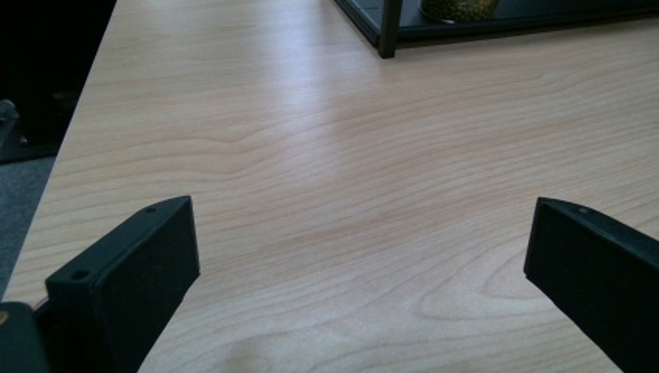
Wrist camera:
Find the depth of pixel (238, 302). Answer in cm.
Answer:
12.5 cm.
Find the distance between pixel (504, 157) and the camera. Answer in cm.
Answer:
17.9 cm.
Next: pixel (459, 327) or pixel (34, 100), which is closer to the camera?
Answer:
Pixel (459, 327).
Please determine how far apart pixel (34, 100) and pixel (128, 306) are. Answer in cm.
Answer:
135.2 cm.
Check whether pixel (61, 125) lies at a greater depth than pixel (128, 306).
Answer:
Yes.
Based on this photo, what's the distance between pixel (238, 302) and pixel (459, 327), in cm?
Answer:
8.1 cm.
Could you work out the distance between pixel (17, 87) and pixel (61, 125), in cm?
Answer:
15.7 cm.
